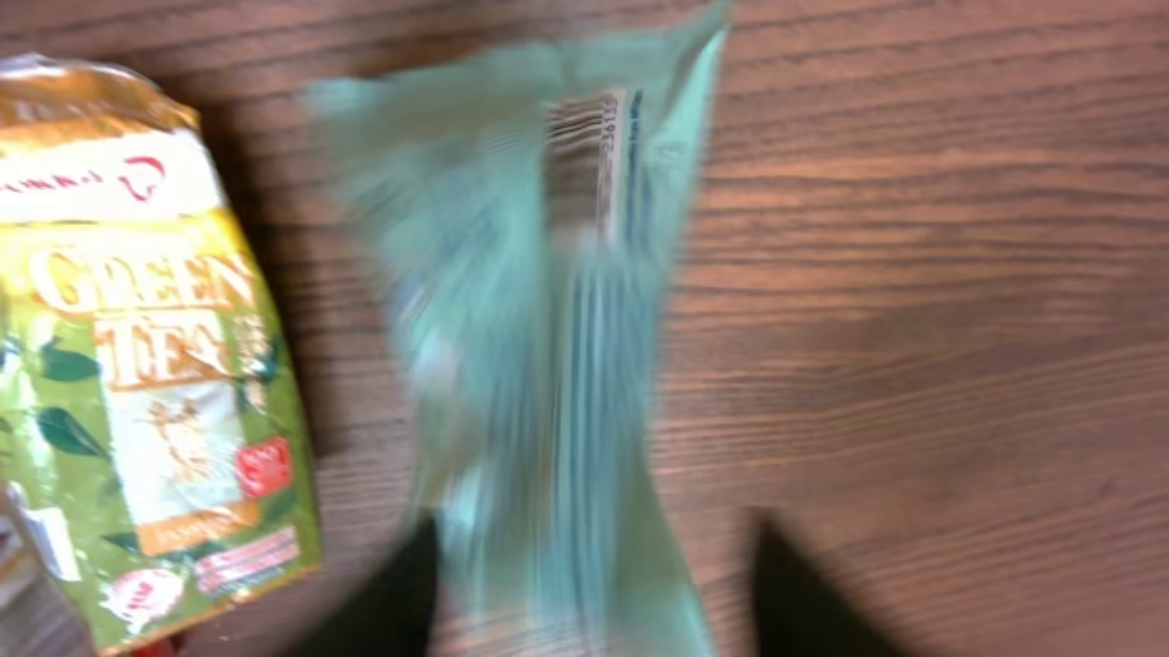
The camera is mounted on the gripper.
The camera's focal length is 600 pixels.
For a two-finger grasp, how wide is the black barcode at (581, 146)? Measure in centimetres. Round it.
2 centimeters.
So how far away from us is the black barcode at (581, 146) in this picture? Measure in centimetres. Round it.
16 centimeters.
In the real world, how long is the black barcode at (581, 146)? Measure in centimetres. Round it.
4 centimeters.
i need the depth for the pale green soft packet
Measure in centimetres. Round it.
18 centimeters.
